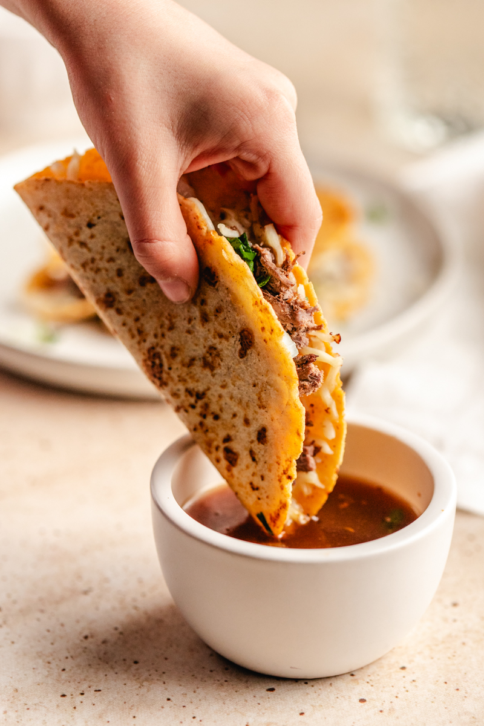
### the depth at the surface at (x=408, y=291)? Answer in centimetres. Write numbers in words.
seventy centimetres

### Can you see whether the dipping bowl seen at (x=308, y=581) or the white plate seen at (x=397, y=266) is farther from the camera?
the white plate

### Need depth of the bowl rim seen at (x=313, y=555) from the camera. Answer in centimetres. Write numbers in words.
thirty-five centimetres

### Any idea how far the white plate seen at (x=397, y=266) is from the folded tortilla seen at (x=215, y=331)? Answer in centimetres. Write numbers in words.
thirty-seven centimetres

### How far back from the lens is the folded tortilla seen at (x=215, y=331)? Answer in centimetres. Write numbers in words.
thirty-eight centimetres

### What's the depth to the dark red broth seen at (x=330, y=524)? Answer in centimetres. Write numbers in words.
forty centimetres

### Between the surface at (x=445, y=25) and the surface at (x=92, y=167), which is further from where the shot was taken?
the surface at (x=445, y=25)

